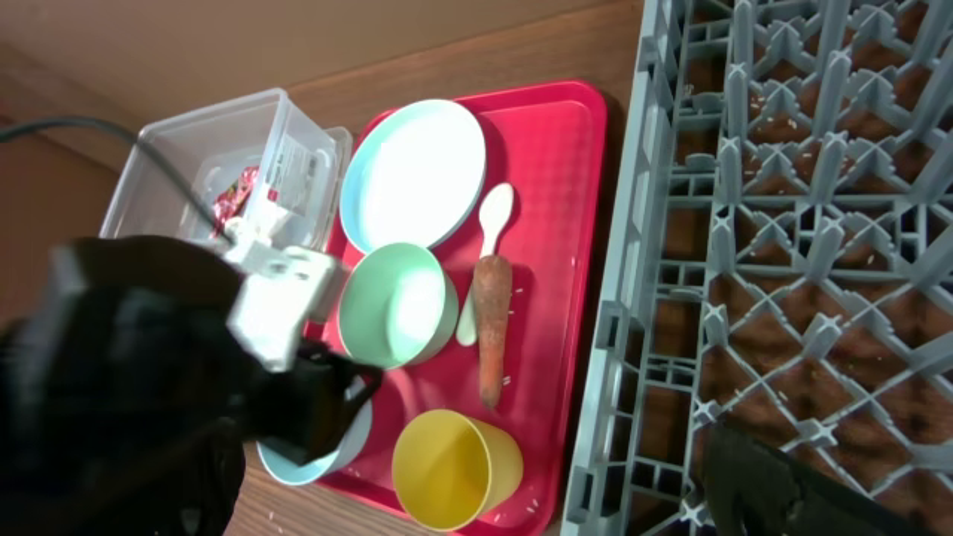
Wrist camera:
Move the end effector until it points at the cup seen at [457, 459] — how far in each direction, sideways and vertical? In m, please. Roughly 0.012 m to the left and 0.221 m down.
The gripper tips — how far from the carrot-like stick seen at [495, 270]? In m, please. I estimate 0.316 m.
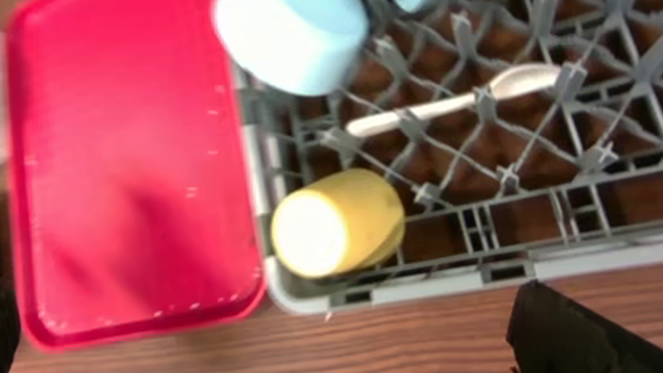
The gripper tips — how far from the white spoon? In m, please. I estimate 0.338 m.
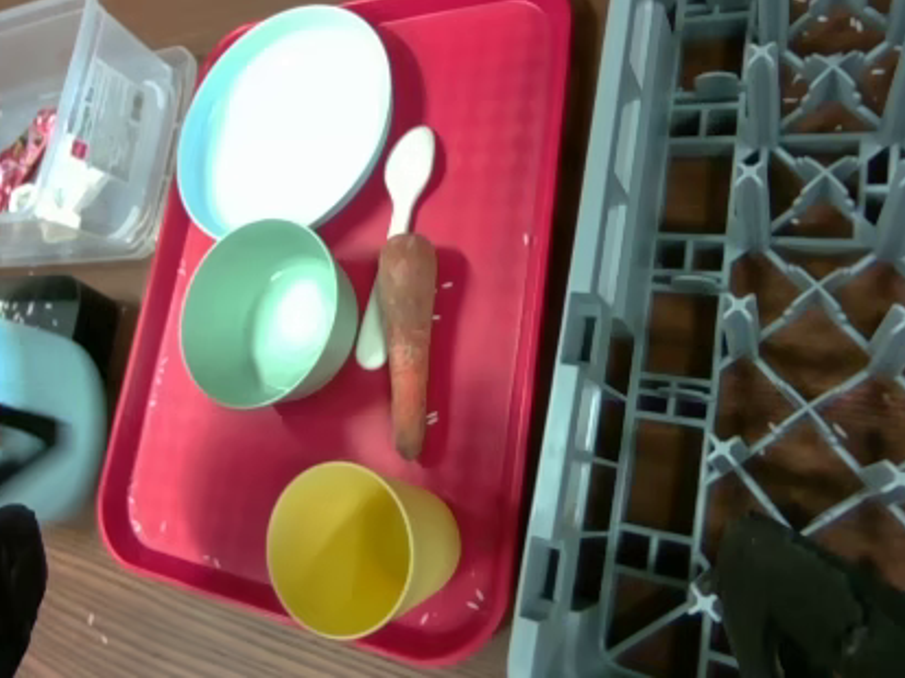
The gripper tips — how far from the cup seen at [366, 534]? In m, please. I estimate 0.297 m.
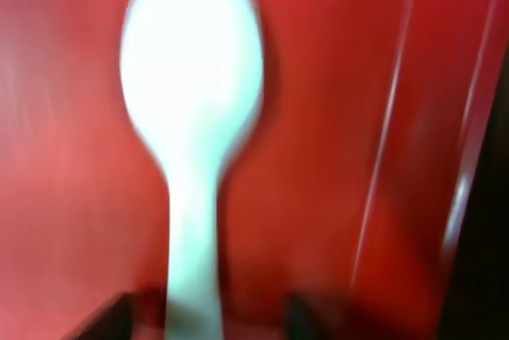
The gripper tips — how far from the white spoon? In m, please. I estimate 0.070 m.
